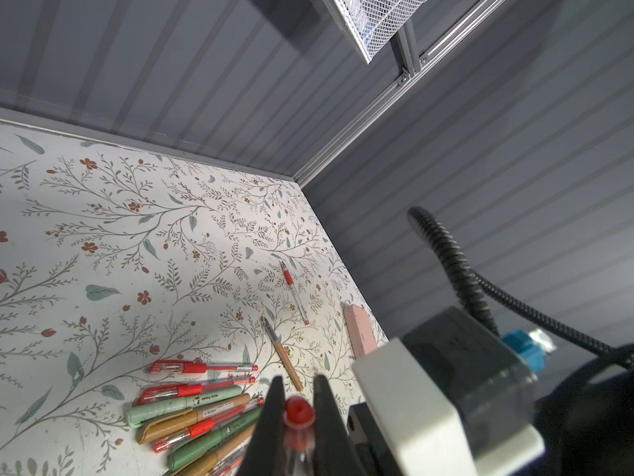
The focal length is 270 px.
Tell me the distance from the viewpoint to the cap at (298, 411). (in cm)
7.9 centimeters
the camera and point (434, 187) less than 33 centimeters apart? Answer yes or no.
no
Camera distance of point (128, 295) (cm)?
29.8 centimeters
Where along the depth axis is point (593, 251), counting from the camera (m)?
0.644 meters
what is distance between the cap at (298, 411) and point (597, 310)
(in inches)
33.6 inches
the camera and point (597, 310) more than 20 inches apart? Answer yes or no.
yes
